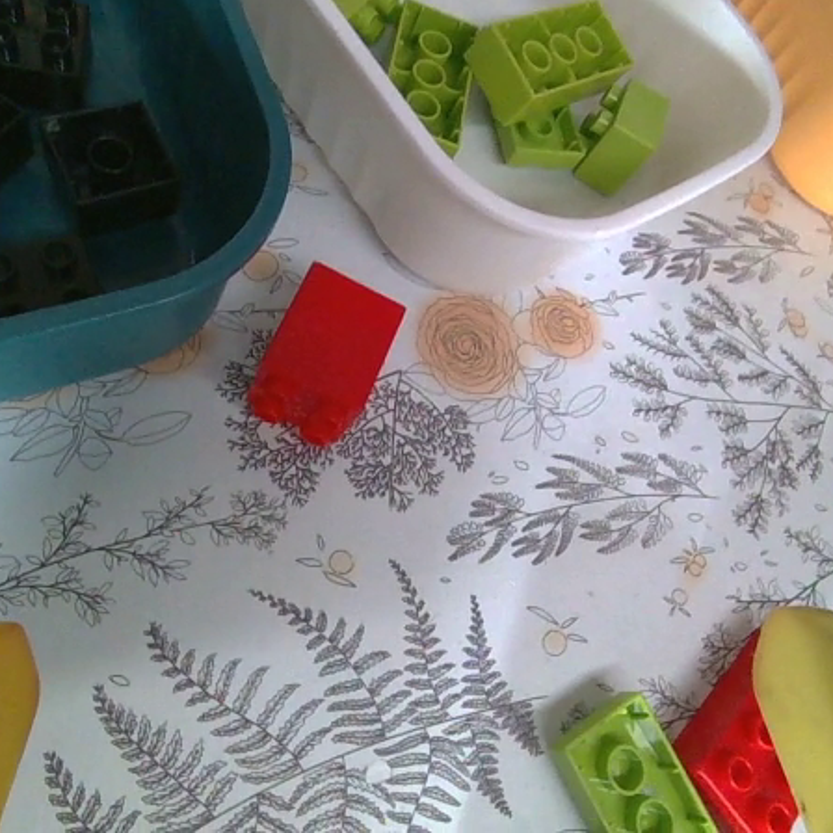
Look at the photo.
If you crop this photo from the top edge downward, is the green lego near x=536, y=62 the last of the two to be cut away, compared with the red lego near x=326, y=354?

No.

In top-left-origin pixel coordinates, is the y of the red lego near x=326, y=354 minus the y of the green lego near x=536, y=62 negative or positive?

Positive.

